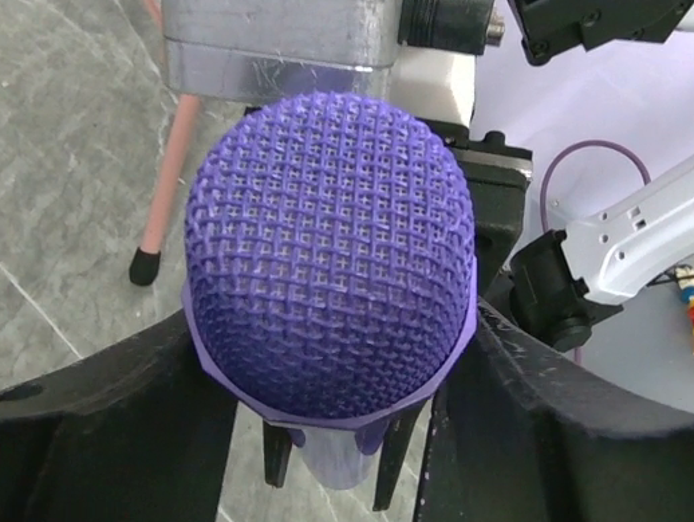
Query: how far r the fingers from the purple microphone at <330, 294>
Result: 7.0 centimeters
